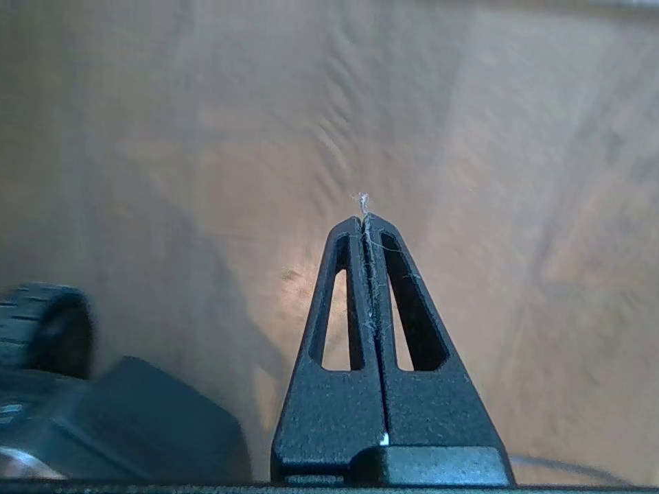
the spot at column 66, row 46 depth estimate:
0.424m.
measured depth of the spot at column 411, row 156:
0.442m.
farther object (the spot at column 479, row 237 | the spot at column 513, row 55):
The spot at column 479, row 237.
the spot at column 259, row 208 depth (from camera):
0.476m.
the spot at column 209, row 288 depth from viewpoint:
0.520m.
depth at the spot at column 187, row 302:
0.530m.
